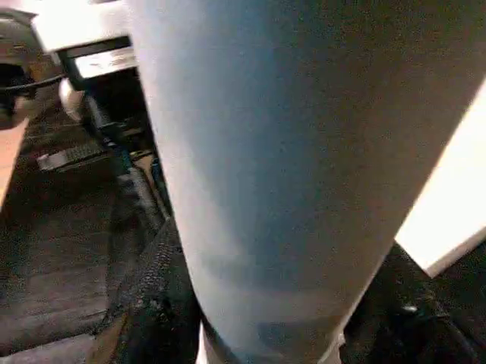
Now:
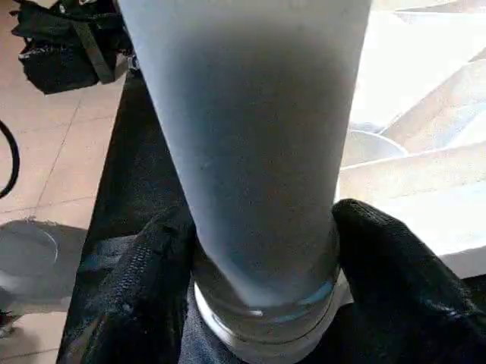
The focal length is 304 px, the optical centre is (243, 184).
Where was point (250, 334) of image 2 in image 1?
out of view
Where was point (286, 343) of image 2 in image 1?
out of view
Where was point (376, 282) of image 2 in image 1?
on the gripper
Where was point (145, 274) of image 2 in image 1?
on the gripper
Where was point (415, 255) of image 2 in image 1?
on the gripper
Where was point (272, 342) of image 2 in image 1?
out of view
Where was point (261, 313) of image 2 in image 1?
out of view
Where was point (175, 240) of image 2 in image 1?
on the gripper
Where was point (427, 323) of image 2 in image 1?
on the gripper
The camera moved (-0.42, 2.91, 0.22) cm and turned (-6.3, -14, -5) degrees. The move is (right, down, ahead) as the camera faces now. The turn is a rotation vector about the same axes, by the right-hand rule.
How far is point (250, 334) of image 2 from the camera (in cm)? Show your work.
Same point in image 1: out of view, so can't triangulate
Estimated depth ~ 10.3 cm
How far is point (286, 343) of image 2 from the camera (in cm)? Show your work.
Same point in image 1: out of view, so can't triangulate
Estimated depth ~ 10.5 cm
